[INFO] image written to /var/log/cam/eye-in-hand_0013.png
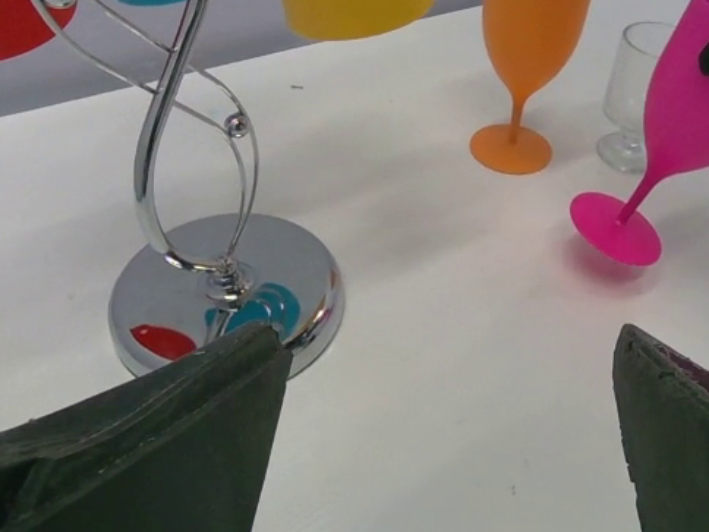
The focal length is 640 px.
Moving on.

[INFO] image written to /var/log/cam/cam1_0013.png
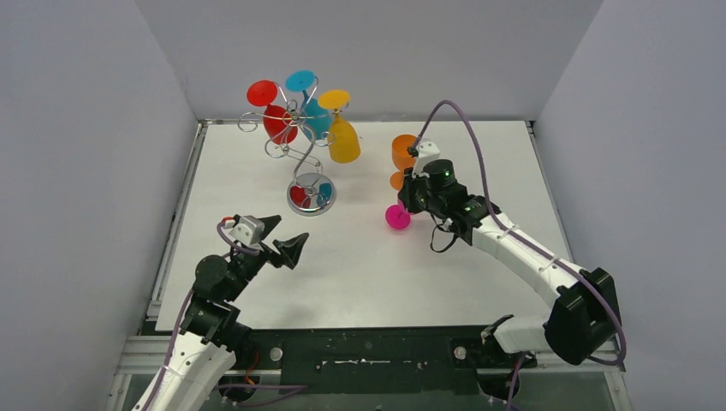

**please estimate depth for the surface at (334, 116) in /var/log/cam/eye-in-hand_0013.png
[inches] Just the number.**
23.7

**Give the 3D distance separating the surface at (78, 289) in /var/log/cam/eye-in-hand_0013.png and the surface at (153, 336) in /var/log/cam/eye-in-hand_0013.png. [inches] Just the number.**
3.4

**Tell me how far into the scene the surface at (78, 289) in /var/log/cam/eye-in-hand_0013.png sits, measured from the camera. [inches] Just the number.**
18.3

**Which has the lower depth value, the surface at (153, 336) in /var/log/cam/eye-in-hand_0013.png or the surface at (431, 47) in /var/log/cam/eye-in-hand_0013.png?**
surface at (153, 336) in /var/log/cam/eye-in-hand_0013.png

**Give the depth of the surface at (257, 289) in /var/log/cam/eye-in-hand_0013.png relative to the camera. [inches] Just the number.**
17.0

